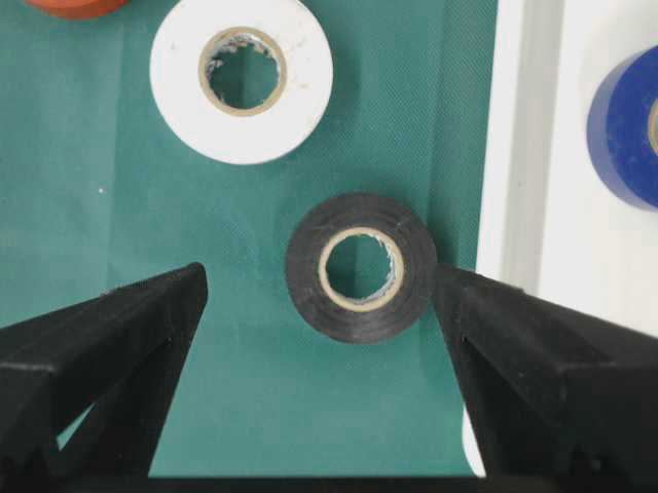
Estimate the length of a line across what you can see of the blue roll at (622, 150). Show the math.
Real size ≈ 5.9 cm
Edges: (622, 63), (622, 199)
Size in pixels = 199 - 63 = 136 px
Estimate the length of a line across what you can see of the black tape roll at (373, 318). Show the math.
Real size ≈ 6.4 cm
Edges: (361, 193), (361, 342)
Size in pixels = 342 - 193 = 149 px
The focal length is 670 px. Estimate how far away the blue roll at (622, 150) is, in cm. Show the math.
Depth = focal length * real size / size in pixels = 670 * 5.9 / 136 = 29.1 cm
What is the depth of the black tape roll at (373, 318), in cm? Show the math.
Depth = focal length * real size / size in pixels = 670 * 6.4 / 149 = 28.8 cm
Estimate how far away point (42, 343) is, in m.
0.10
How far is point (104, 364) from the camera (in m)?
0.10
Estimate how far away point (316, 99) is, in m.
0.27
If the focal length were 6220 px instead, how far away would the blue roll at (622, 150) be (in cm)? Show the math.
Depth = focal length * real size / size in pixels = 6220 * 5.9 / 136 = 269.8 cm
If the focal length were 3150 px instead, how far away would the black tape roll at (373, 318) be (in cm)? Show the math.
Depth = focal length * real size / size in pixels = 3150 * 6.4 / 149 = 135.3 cm
